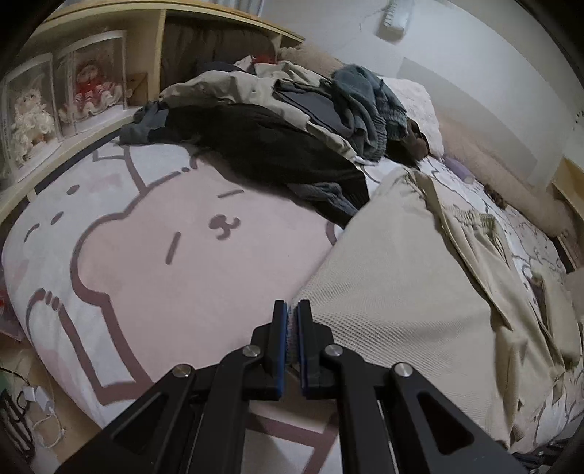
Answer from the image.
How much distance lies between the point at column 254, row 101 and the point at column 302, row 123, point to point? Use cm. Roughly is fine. 9 centimeters
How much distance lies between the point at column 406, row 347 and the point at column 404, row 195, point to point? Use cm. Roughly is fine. 29 centimeters
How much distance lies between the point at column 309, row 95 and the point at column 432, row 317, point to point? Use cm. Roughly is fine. 44 centimeters
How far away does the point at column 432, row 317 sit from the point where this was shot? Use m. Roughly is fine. 0.19 meters
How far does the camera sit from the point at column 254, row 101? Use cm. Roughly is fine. 32 centimeters
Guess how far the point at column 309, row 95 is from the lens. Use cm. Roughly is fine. 38 centimeters
